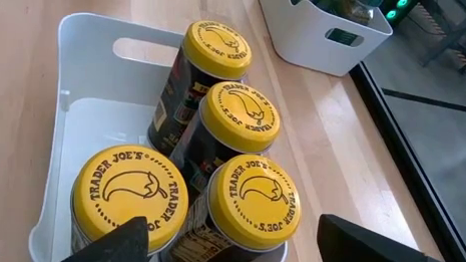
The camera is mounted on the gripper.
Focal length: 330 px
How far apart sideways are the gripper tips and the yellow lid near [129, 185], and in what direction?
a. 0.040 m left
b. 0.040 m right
a
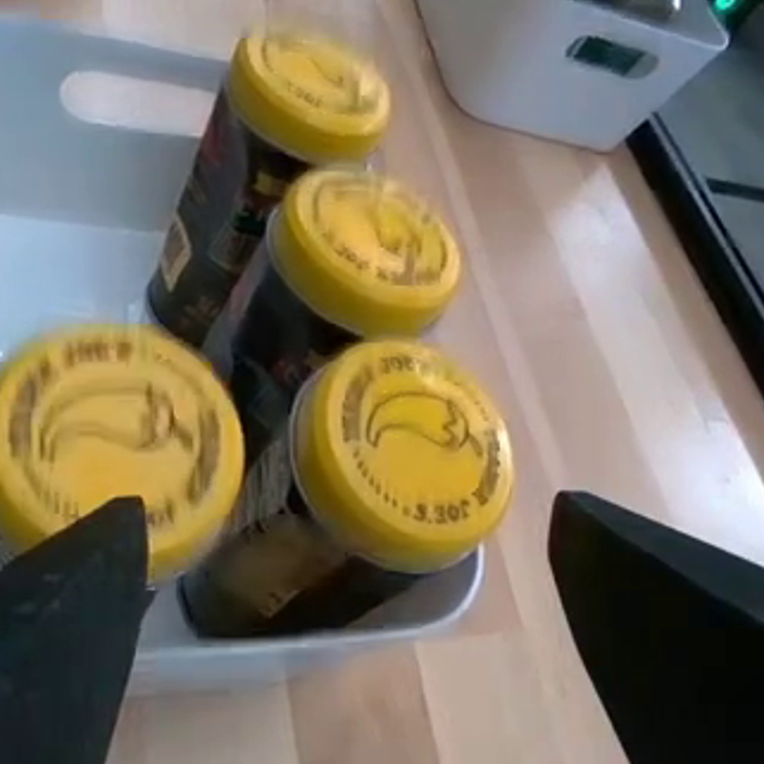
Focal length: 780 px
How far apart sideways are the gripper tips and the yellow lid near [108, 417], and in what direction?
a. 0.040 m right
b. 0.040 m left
b
